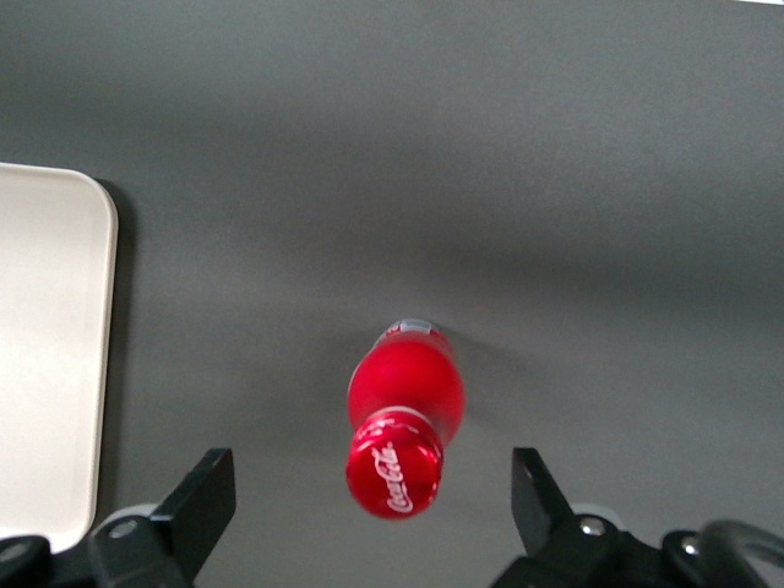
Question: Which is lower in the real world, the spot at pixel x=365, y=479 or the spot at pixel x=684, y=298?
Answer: It's the spot at pixel x=684, y=298.

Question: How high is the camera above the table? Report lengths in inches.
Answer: The camera is at 12.1 inches.

